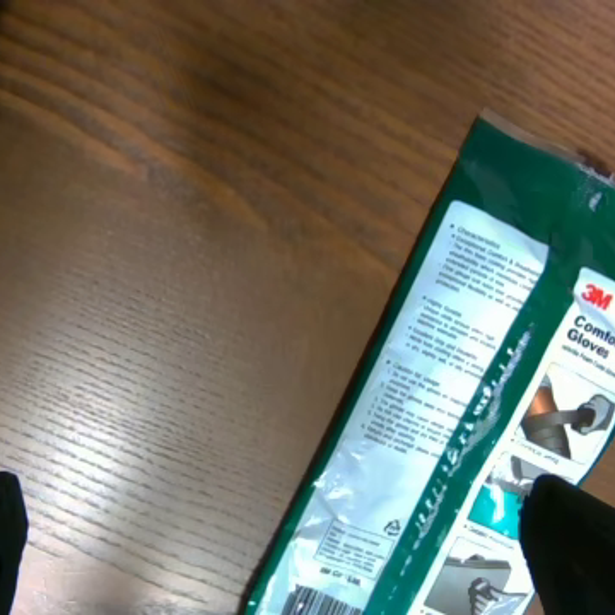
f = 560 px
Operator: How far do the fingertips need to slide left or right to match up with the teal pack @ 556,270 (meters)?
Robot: right 0.13 meters
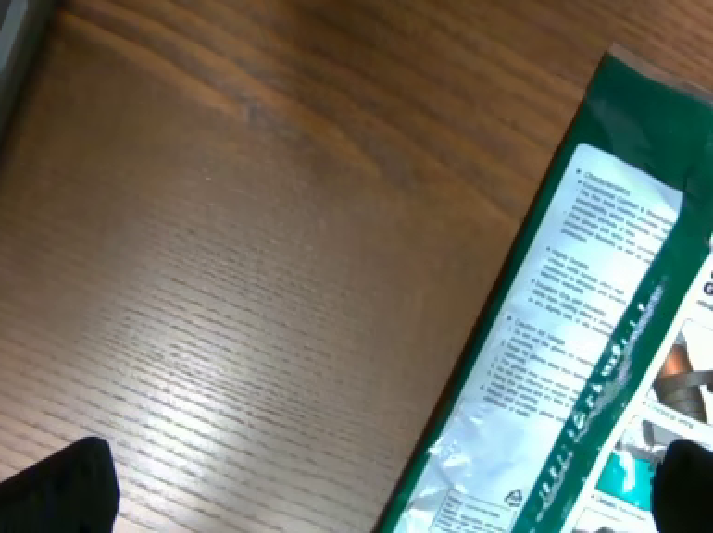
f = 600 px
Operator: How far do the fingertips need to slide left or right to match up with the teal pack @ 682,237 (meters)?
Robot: right 0.13 meters
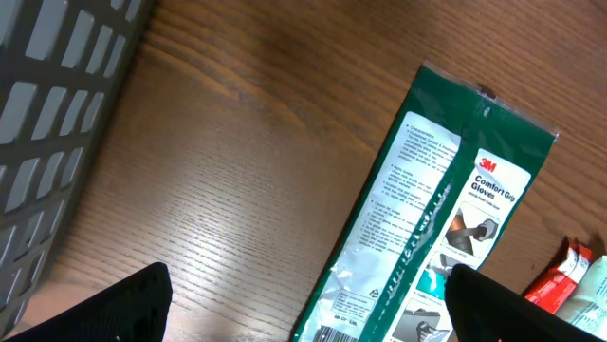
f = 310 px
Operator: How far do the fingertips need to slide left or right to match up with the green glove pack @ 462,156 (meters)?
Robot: right 0.13 meters
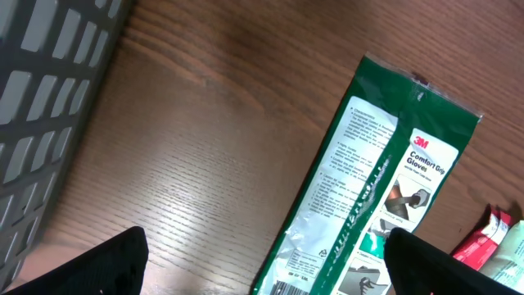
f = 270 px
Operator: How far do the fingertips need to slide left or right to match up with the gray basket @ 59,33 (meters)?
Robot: left 0.10 meters
